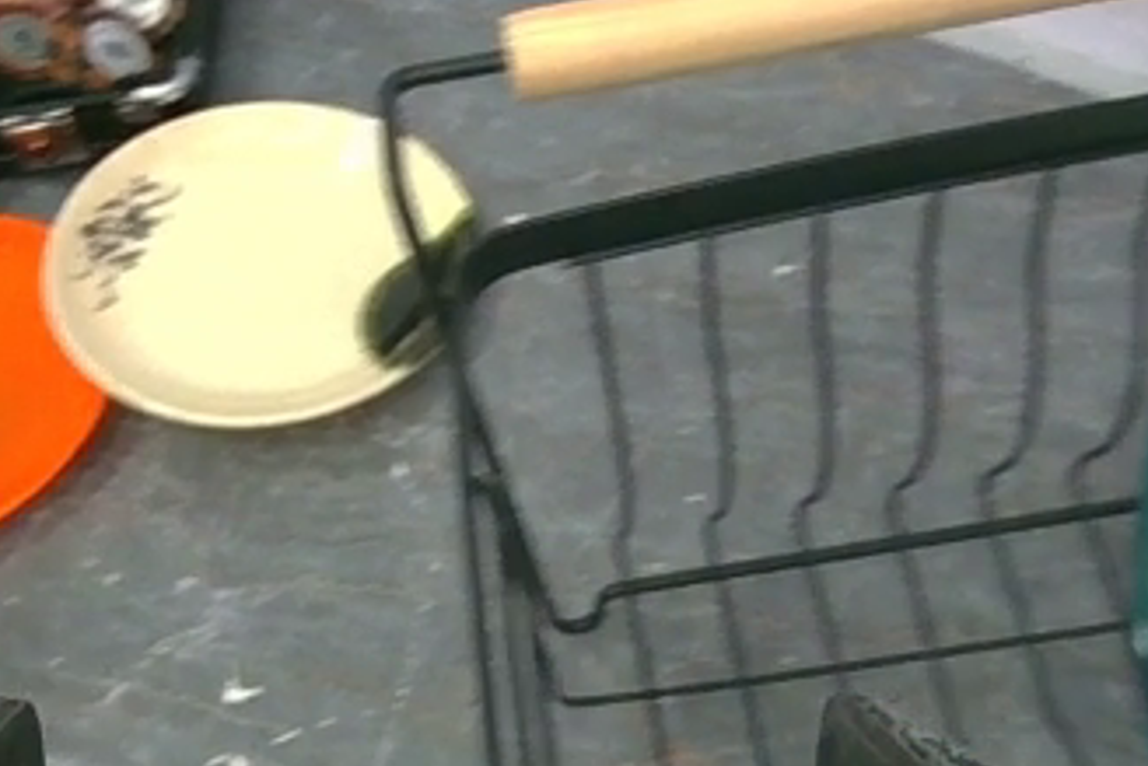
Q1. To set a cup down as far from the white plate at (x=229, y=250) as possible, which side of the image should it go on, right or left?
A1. Right

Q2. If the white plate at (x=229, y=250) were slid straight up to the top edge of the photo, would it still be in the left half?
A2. Yes

